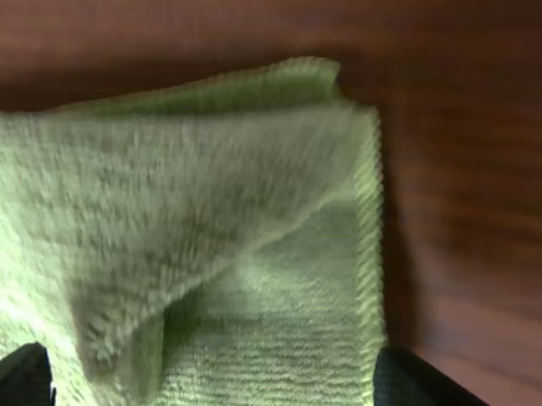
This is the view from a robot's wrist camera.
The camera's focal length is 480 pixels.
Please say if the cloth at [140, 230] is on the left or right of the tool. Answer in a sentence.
To bring the tool in line with the cloth at [140, 230], nudge it left.

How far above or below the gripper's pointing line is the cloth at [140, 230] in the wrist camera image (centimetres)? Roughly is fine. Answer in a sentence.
On the wrist cam picture, the cloth at [140, 230] is away from where the fingers aim, vertically, by 2 cm up.

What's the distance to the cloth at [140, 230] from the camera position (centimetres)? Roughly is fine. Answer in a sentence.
From where the picture was taken, the cloth at [140, 230] is about 11 cm away.

